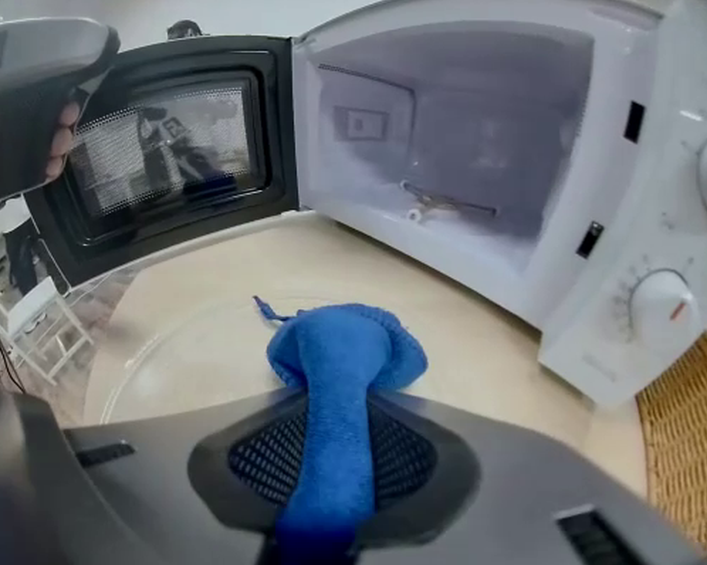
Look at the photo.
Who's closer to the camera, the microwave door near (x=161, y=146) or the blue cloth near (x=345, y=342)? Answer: the blue cloth
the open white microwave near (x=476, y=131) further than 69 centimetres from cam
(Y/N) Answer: N
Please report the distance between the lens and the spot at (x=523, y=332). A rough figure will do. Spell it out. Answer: seventeen centimetres
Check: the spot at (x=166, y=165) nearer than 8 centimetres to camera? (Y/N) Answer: N
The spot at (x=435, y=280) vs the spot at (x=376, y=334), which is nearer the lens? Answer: the spot at (x=376, y=334)
